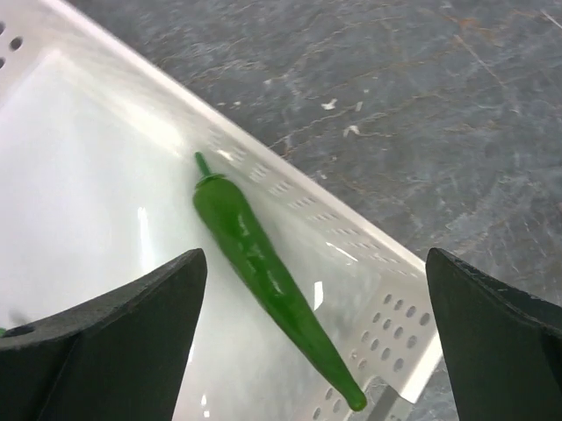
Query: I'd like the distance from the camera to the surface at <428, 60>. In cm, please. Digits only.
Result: 28.3
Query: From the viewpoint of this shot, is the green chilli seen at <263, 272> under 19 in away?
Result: Yes
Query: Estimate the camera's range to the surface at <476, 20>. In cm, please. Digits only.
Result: 28.9
